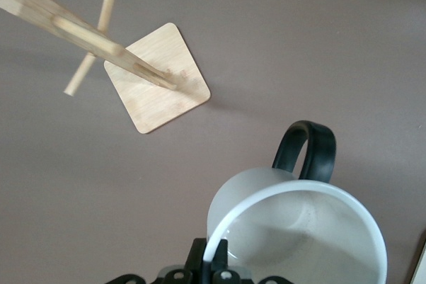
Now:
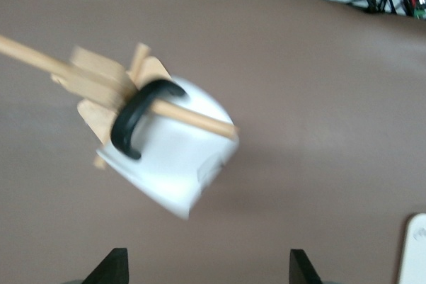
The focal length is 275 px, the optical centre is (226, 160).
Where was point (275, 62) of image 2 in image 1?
[292, 35]
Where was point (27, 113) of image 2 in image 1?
[67, 65]
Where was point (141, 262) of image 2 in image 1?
[138, 207]
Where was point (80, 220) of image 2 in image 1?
[95, 160]
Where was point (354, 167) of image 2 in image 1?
[369, 157]
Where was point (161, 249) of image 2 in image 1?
[157, 200]
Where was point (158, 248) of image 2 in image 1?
[154, 199]
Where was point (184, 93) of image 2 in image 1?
moved
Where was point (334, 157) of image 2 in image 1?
[345, 143]
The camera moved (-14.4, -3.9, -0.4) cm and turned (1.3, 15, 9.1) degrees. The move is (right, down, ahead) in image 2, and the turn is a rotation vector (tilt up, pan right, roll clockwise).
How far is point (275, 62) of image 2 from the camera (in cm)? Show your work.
In image 1: (292, 35)
Lens distortion: small
Corrected for the turn = (292, 35) rotated by (-1.3, -15, -9.1) degrees = (199, 42)
Parallax in x = 199 − 275 = -76 px
Pixels from centre = 199 − 226 = -27 px
Depth = (focal length × move right − pixels from centre × move ahead) ÷ parallax = (275 × (-14.4) − (-27) × (-0.4)) ÷ (-76) = (-3960 − 10.8) ÷ (-76) = -3970.8 ÷ (-76) = 52.2 cm
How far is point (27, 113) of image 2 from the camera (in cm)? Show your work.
In image 1: (67, 65)
Lens distortion: small
Corrected for the turn = (67, 65) rotated by (-1.3, -15, -9.1) degrees = (-64, 89)
Parallax in x = -64 − 27 = -91 px
Pixels from centre = -64 − 226 = -290 px
Depth = (focal length × move right − pixels from centre × move ahead) ÷ parallax = (275 × (-14.4) − (-290) × (-0.4)) ÷ (-91) = (-3960 − 116) ÷ (-91) = -4076 ÷ (-91) = 44.8 cm
